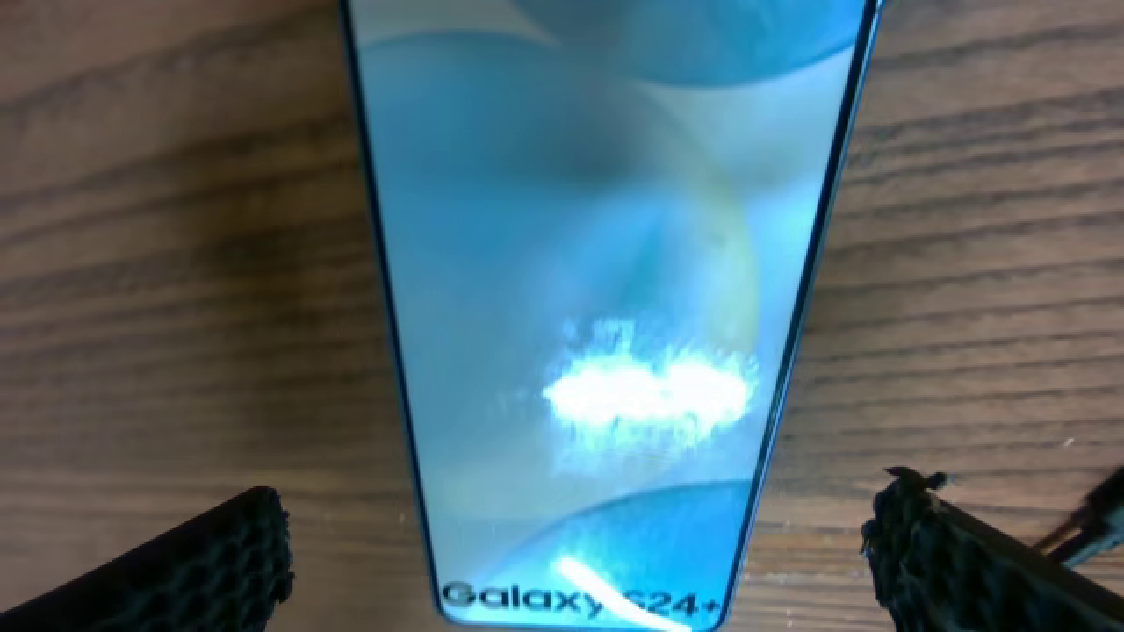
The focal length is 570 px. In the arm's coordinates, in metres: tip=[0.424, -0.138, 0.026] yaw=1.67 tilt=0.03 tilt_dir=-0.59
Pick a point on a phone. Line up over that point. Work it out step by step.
Phone: at (606, 134)
Going straight down, the gripper lands at: (562, 433)
Offset right in the picture: about 0.006 m
Offset up in the picture: about 0.059 m
Picture right, in the arm's axes = (cos(yaw), sin(yaw)) = (cos(1.67), sin(1.67)) = (-0.099, 0.995)
Picture up, in the arm's axes = (-sin(yaw), cos(yaw)) = (-0.995, -0.099)
Move = offset right * picture right + offset up * picture up = 0.006 * (-0.099, 0.995) + 0.059 * (-0.995, -0.099) = (-0.059, 0.000) m
Target = tip + move = (0.424, -0.138) + (-0.059, 0.000) = (0.365, -0.138) m
Length of the move = sqrt((-0.059)^2 + 0.000^2) = 0.059 m
Lined up before the move (within 0.02 m)? 0.059 >= 0.02, so no
